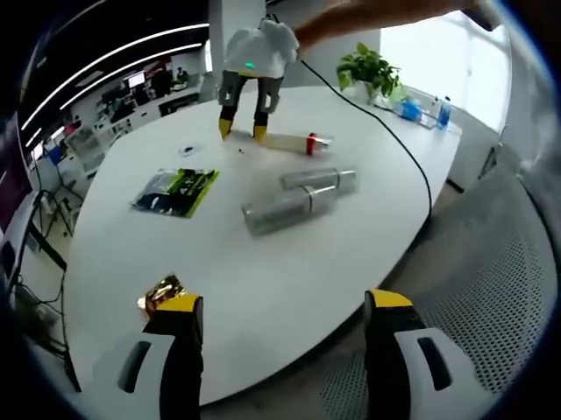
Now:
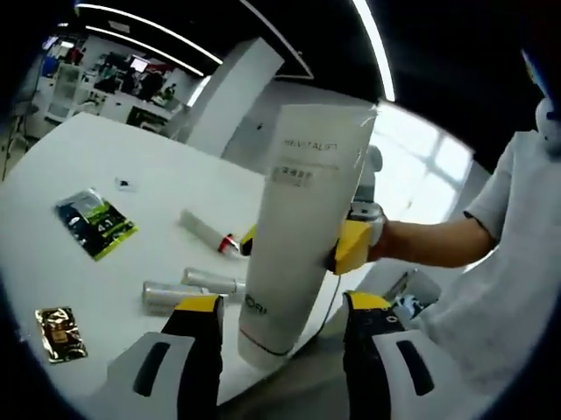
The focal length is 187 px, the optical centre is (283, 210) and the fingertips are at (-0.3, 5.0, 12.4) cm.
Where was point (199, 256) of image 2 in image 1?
[289, 164]
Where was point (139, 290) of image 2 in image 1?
[241, 216]
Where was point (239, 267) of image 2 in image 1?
[334, 160]
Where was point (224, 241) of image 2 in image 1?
[309, 142]
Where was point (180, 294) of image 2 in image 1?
[285, 202]
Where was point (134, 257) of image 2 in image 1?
[224, 195]
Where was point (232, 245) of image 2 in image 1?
[319, 142]
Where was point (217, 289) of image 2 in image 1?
[321, 182]
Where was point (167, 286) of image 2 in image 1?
[268, 200]
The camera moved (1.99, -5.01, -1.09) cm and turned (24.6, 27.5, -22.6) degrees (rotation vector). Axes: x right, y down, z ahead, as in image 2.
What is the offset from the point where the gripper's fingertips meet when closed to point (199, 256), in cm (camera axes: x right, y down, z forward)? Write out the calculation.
Same point in image 1: (289, 164)
Lens distortion: too large to triangulate
Depth by eye: about 31.3 cm
Right of the camera: about -15.6 cm
Down from the camera: about 8.6 cm
Offset = (right, down, depth) - fingertips = (-15.6, 8.6, 31.3) - (-0.3, 5.0, 12.4) = (-15.3, 3.6, 18.9) cm
Between the fingers? no
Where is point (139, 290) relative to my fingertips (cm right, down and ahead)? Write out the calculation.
Same point in image 1: (241, 216)
Lens distortion: too large to triangulate
Depth by eye: about 17.3 cm
Right of the camera: about -18.9 cm
Down from the camera: about 10.5 cm
Offset = (right, down, depth) - fingertips = (-18.9, 10.5, 17.3) - (-0.3, 5.0, 12.4) = (-18.6, 5.5, 4.9) cm
Between the fingers? no
